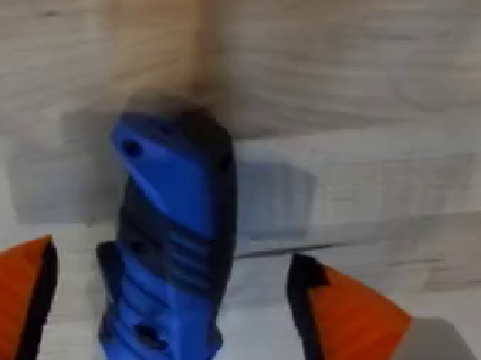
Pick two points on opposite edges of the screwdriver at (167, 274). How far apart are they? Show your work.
True size ≈ 5.2 cm
Endpoints: (100, 267), (227, 282)
Apparent size = √((227 − 100)² + (282 − 267)²) = 128 px
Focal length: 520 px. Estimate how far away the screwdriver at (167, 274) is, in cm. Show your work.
Depth = focal length × true size ÷ apparent size = 520 × 5.2 ÷ 128 = 21.1 cm
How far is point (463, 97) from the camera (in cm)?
19.9
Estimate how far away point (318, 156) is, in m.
0.214
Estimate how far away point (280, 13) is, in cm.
18.4
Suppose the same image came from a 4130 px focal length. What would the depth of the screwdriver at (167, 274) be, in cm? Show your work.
Depth = focal length × true size ÷ apparent size = 4130 × 5.2 ÷ 128 = 167.8 cm
